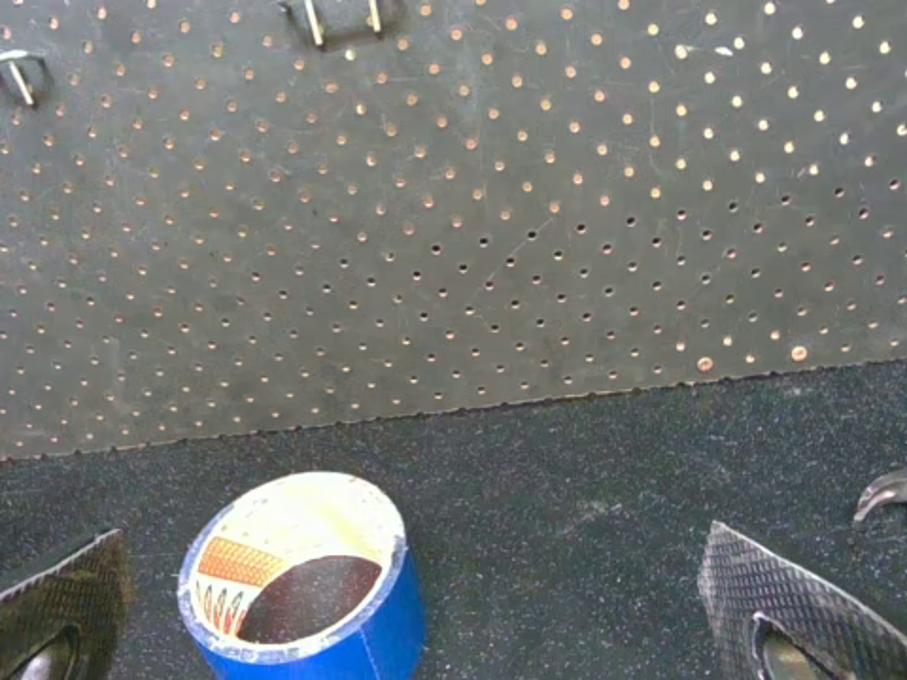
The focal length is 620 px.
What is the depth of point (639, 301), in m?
0.335
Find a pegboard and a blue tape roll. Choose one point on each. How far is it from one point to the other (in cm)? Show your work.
Pegboard: pixel (526, 199), depth ≈ 31.5 cm
Blue tape roll: pixel (371, 645), depth ≈ 21.3 cm
Difference across the image ≈ 19.2 cm
Depth difference = 31.5 - 21.3 = 10.2 cm
Distance = √(difference across the image² + depth difference²) = √(19.2² + 10.2²) = 21.7 cm
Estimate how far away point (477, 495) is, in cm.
31.4
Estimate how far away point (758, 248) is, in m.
0.316
